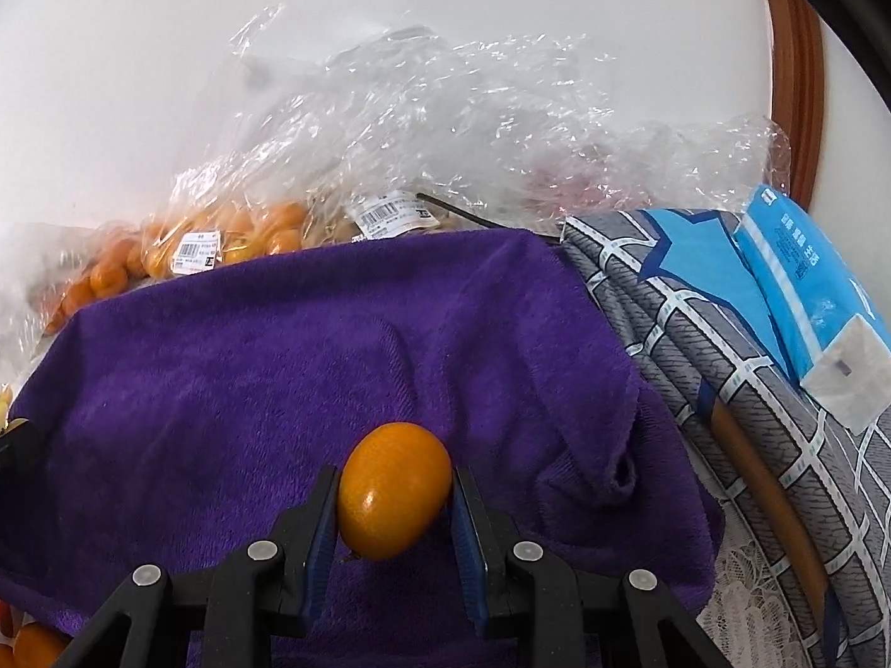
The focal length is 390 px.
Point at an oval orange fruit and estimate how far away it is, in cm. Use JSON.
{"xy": [396, 477], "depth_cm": 10.5}
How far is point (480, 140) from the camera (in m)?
0.265
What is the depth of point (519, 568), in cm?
7.0
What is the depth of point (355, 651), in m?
0.100
